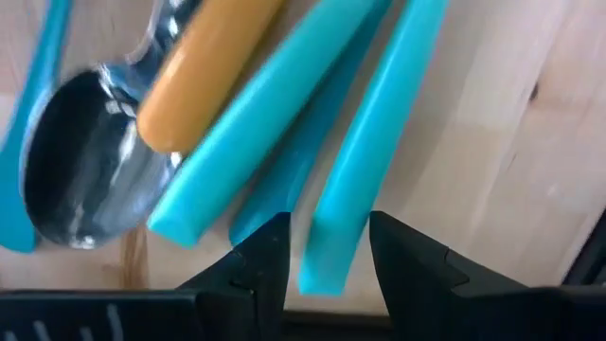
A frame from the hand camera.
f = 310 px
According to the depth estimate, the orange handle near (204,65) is 8.4 cm from the camera.
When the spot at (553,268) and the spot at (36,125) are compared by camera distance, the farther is the spot at (553,268).
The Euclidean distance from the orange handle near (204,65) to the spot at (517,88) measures 10.1 cm.
